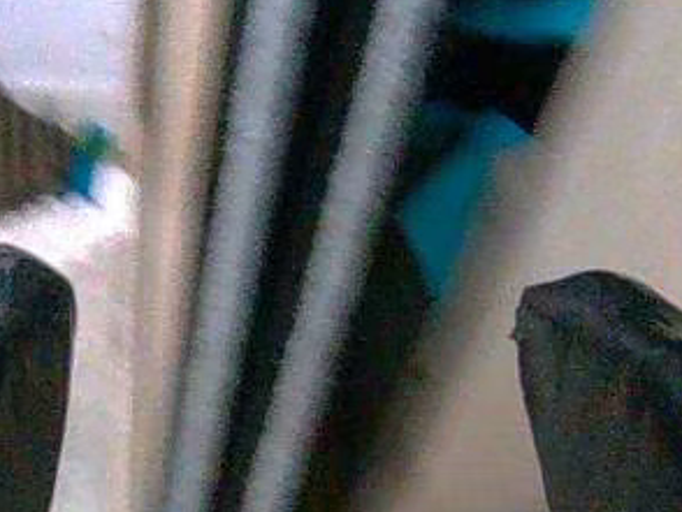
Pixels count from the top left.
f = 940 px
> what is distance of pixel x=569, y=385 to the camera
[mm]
About 94 mm
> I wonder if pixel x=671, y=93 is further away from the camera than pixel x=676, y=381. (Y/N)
Y
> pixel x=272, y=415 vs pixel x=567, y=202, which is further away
Pixel x=567, y=202
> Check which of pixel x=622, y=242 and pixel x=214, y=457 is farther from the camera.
Pixel x=622, y=242
